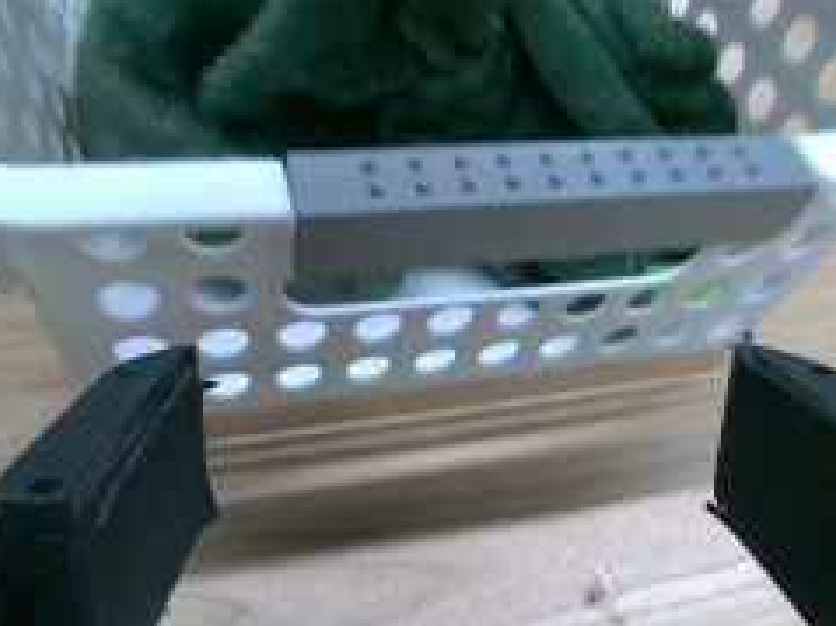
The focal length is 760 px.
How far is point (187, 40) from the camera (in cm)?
15.6
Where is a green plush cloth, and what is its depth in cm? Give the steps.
Position in the image: (278, 43)
Endpoints: (82, 43), (711, 43)
Span in the image = 711 - 82 = 629 px
True span ≈ 13.6 cm
Depth = focal length × true span / span in the image = 760 × 13.6 / 629 = 16.4 cm
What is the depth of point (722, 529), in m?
0.162
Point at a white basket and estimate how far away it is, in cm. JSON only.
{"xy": [166, 281], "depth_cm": 10.4}
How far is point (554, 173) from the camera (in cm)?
10.5
